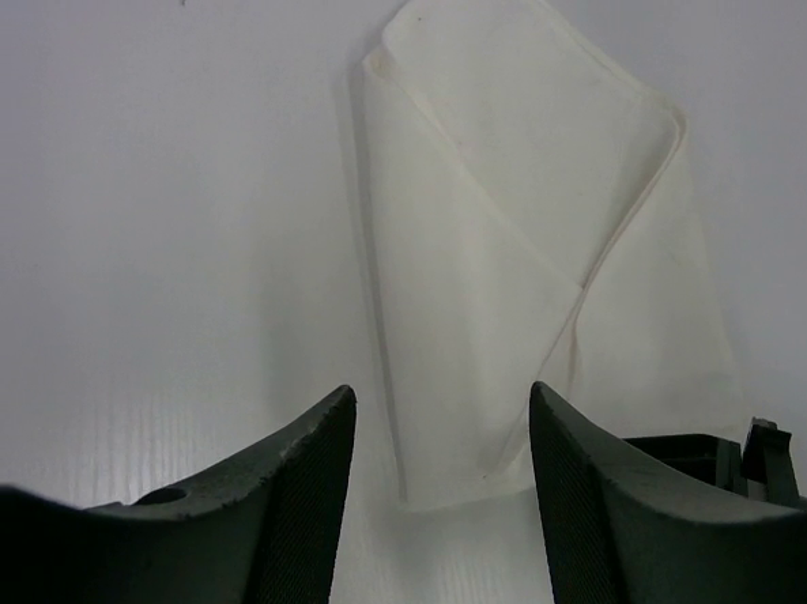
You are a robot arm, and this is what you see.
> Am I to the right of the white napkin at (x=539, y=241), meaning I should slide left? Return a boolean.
False
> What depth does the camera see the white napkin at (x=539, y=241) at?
Approximately 32.8 cm.
